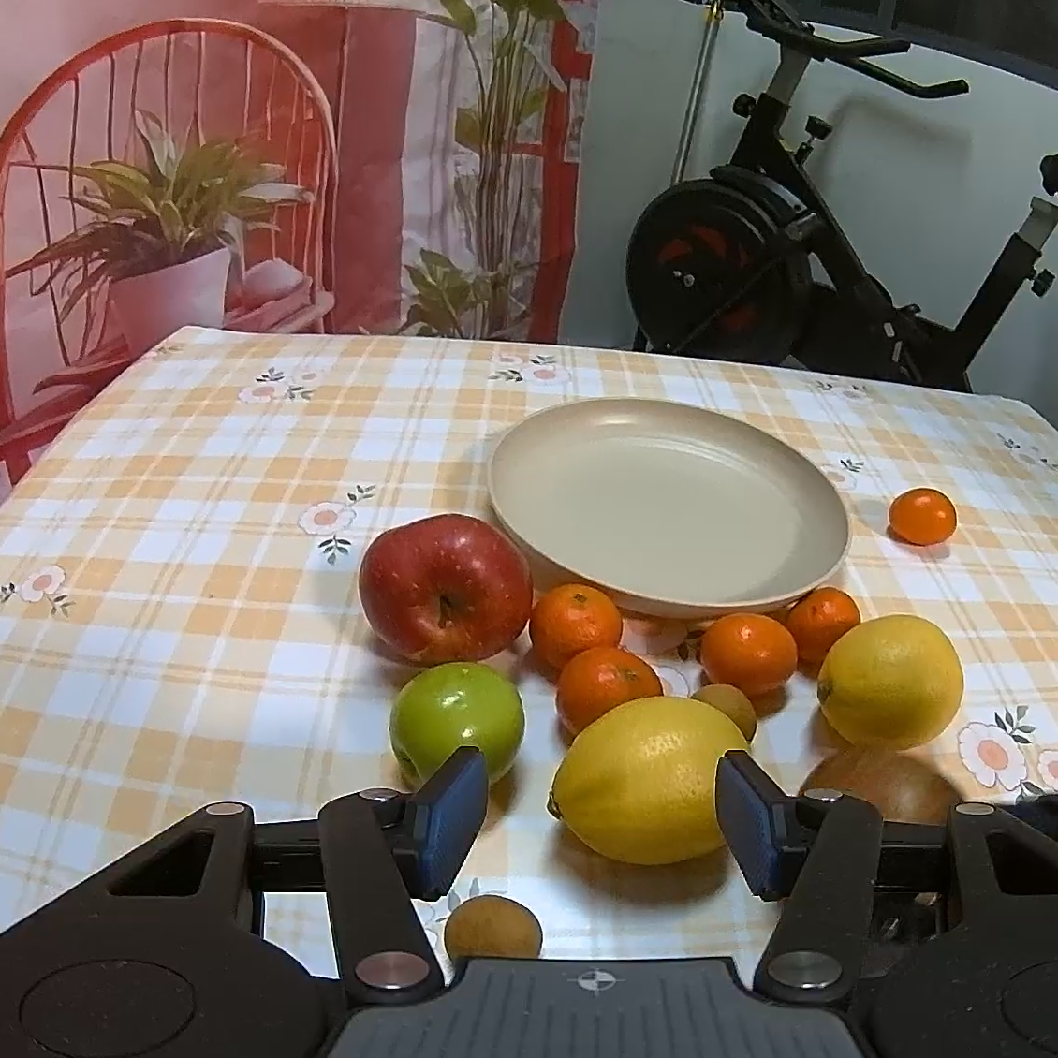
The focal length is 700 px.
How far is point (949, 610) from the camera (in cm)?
35.6
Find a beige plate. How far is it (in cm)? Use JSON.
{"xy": [677, 507], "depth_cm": 38.7}
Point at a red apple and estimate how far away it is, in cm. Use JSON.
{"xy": [443, 587], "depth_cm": 25.7}
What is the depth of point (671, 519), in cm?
37.8
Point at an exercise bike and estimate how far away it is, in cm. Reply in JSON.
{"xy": [724, 283], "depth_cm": 137.6}
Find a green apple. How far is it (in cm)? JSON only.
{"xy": [453, 706], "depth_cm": 22.2}
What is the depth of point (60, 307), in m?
0.444
